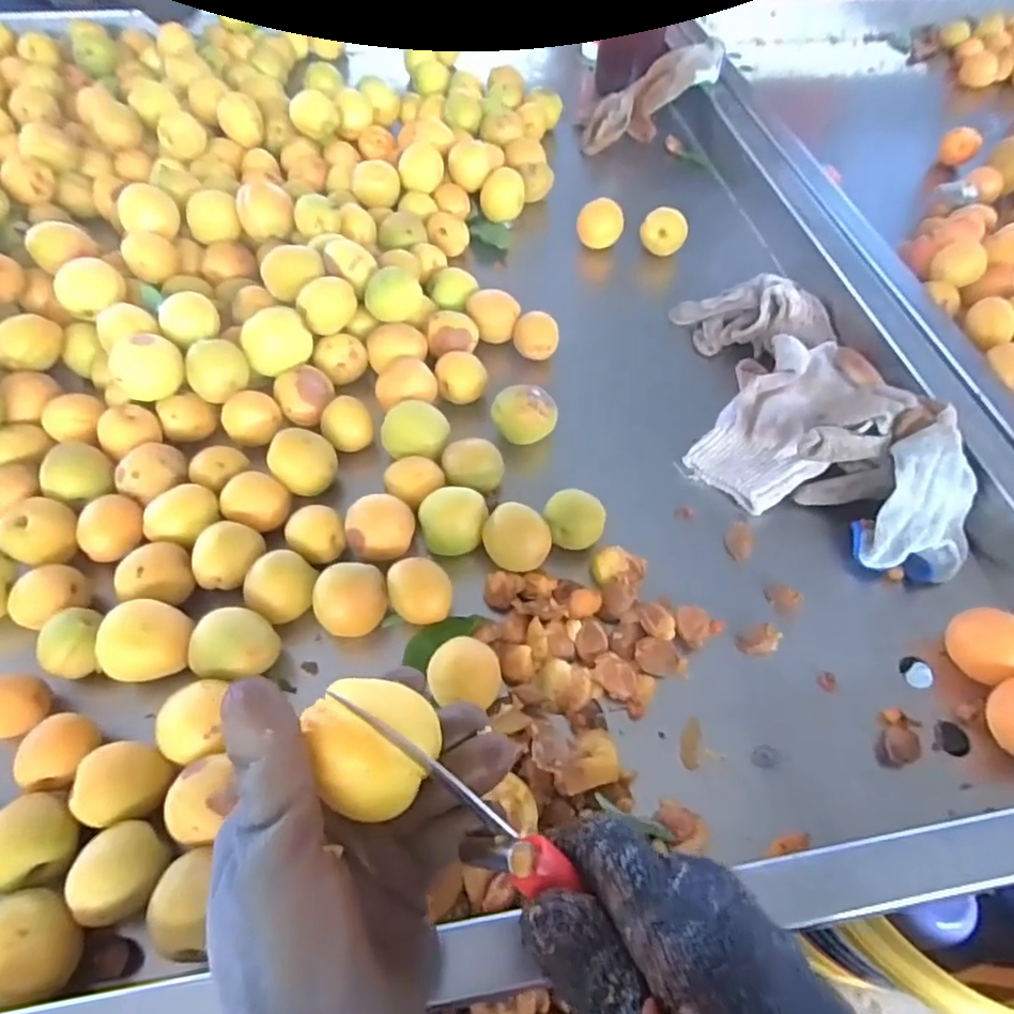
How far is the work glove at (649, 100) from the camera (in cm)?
71.5
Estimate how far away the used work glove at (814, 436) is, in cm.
44.7
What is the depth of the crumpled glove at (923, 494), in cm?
41.3
